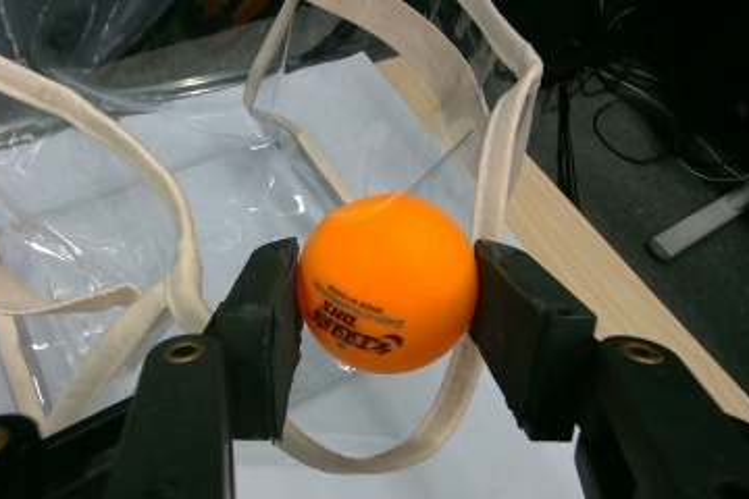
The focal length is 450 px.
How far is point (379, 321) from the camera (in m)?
0.074
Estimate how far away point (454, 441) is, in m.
0.289
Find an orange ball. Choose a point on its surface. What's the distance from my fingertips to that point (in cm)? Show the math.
Where the fingertips would meet: pixel (384, 275), depth ≈ 11.2 cm
Orange ball: pixel (388, 275), depth ≈ 7.4 cm
Ahead = object depth − fingertip depth = 7.4 − 11.2 = -3.8 cm
Right of the fingertips ≈ -0.2 cm
Down from the fingertips ≈ -0.2 cm
Distance = √(ahead² + right² + down²) = √((-3.8)² + (-0.2)² + (-0.2)²) = 3.8 cm
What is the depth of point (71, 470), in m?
0.060
